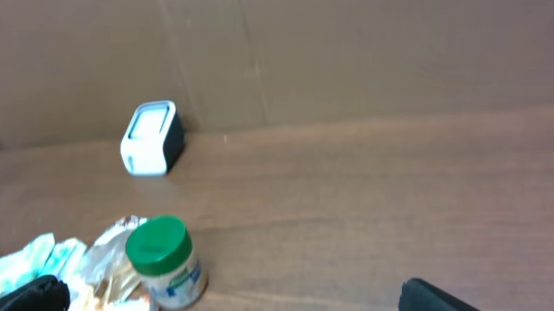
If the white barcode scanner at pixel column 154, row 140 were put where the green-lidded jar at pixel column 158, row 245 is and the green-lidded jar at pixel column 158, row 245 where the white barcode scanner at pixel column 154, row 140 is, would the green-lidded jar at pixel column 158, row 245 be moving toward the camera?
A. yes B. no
B. no
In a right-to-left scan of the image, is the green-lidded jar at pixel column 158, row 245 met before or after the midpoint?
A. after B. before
A. after
